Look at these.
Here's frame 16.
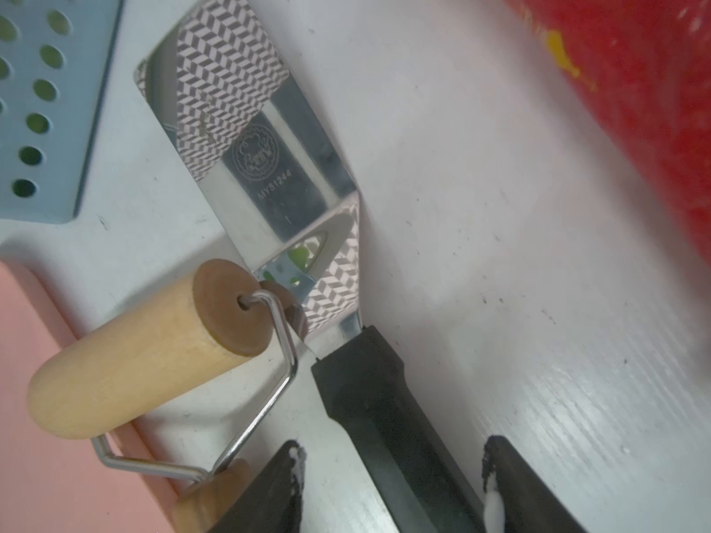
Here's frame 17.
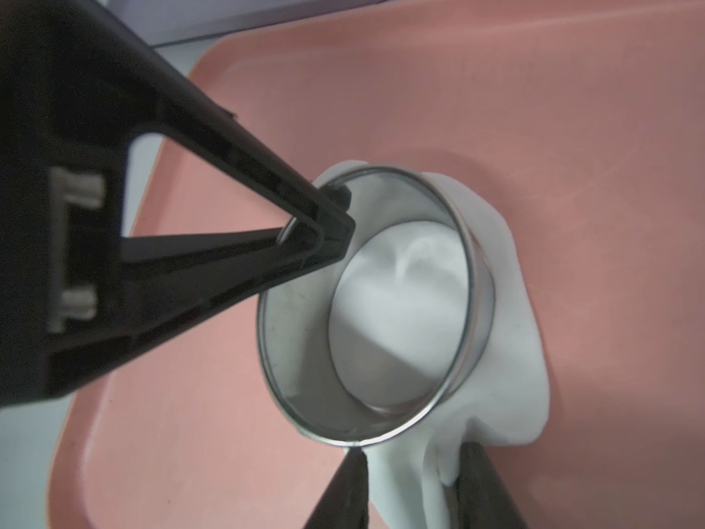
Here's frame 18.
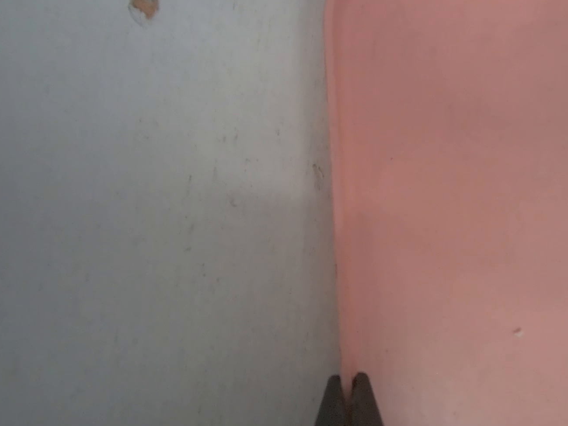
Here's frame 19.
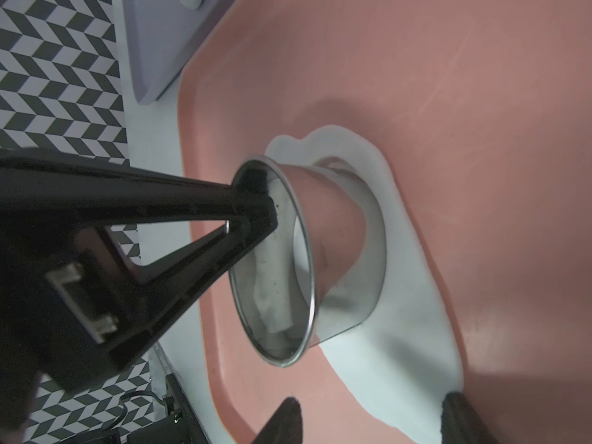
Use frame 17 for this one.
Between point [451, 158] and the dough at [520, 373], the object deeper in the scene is point [451, 158].
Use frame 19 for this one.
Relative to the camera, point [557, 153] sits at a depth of 0.06 m.
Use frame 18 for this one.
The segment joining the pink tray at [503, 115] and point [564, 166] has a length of 0.03 m.
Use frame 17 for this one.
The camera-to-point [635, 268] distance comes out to 0.08 m.
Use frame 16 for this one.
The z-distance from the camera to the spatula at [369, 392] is 0.10 m.
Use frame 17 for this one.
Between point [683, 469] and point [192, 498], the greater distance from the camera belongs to point [192, 498].
